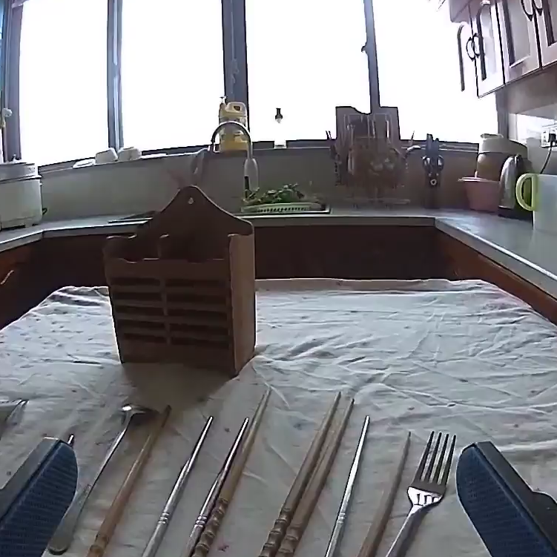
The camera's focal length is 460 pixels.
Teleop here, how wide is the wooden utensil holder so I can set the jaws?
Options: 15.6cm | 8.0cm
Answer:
15.6cm
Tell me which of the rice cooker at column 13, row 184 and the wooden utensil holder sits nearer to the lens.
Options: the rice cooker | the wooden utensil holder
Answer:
the wooden utensil holder
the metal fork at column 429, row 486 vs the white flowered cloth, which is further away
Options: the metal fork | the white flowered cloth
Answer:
the white flowered cloth
